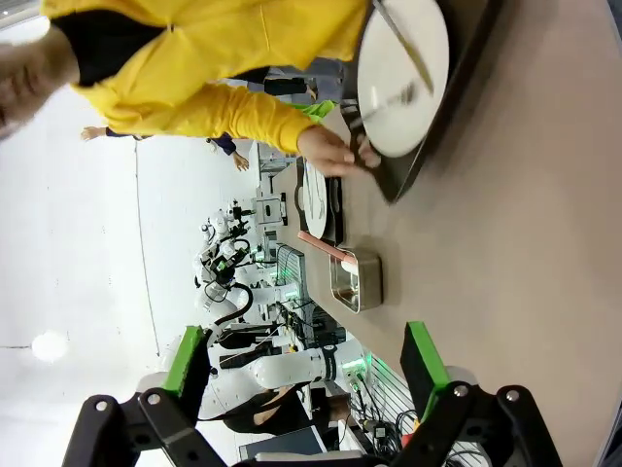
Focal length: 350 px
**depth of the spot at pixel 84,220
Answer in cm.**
Roughly 397.7 cm from the viewpoint.

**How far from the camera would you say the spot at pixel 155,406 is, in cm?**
Roughly 8.9 cm from the viewpoint.

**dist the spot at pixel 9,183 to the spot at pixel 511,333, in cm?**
~561.2 cm

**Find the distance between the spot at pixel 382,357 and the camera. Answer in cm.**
Depth: 72.3 cm.

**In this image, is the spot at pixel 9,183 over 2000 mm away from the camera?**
Yes

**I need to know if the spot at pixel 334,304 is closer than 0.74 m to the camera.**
No

